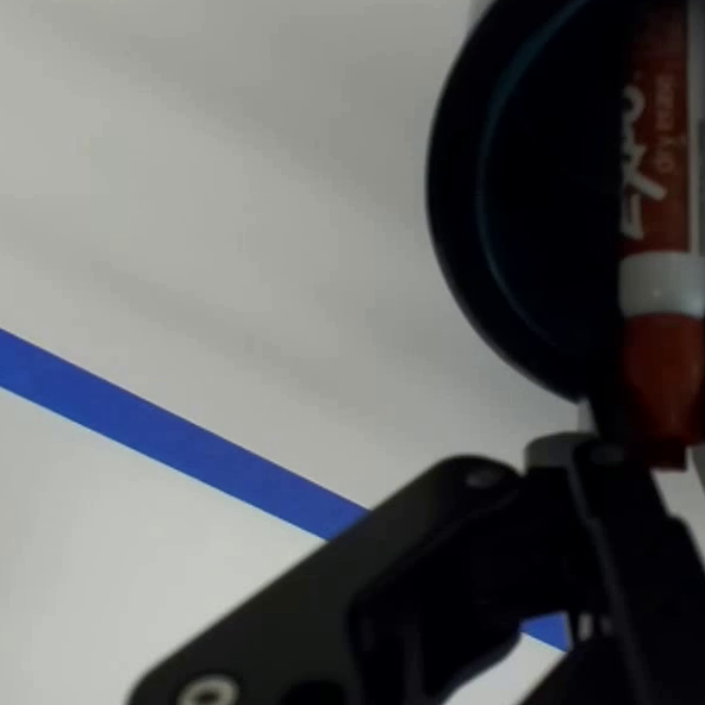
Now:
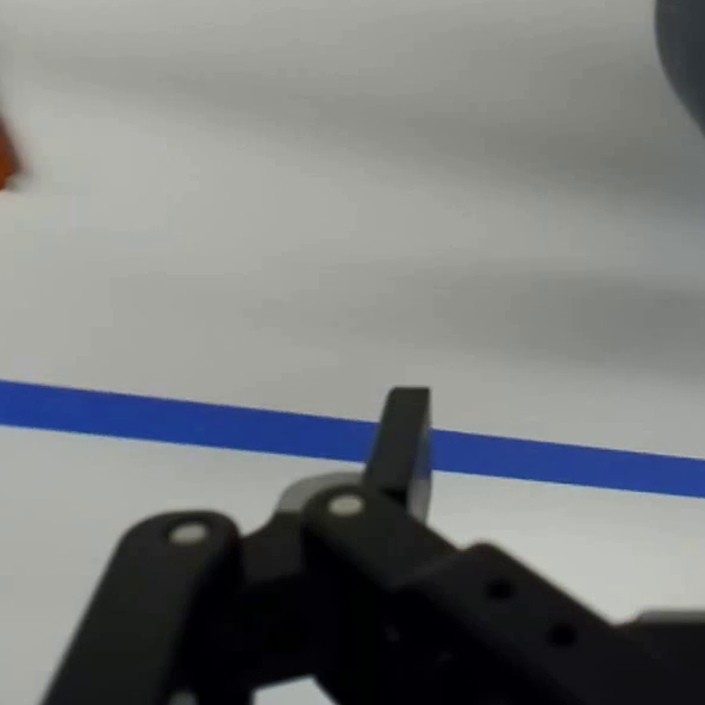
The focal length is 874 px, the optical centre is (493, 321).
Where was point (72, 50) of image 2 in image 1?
out of view
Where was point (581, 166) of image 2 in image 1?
[300, 67]
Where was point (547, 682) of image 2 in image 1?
on the gripper
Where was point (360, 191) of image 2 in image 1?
out of view
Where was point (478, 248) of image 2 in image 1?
[132, 119]
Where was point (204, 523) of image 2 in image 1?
on the gripper
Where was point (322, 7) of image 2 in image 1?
out of view
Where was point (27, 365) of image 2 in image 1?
out of view
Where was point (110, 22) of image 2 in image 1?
out of view
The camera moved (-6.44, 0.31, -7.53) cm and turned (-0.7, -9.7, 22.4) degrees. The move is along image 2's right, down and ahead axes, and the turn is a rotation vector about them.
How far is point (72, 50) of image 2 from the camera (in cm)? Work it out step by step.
In image 1: out of view, so can't triangulate
Depth by eye ~ 27.0 cm
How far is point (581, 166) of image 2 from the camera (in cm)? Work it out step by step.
In image 1: (300, 67)
Lens distortion: small
With the camera's turn undone = (300, 67) rotated by (0.7, 9.7, -22.4) degrees = (366, 126)
Parallax in x = 366 - 581 = -215 px
Pixels from centre = 366 - 493 = -127 px
Depth = (focal length * move right - pixels from centre * move ahead) / parallax = (874 * (-6.44) - (-127) * (-7.53)) / (-215) = (-5628.56 - 956.31) / (-215) = -6584.87 / (-215) = 30.6 cm
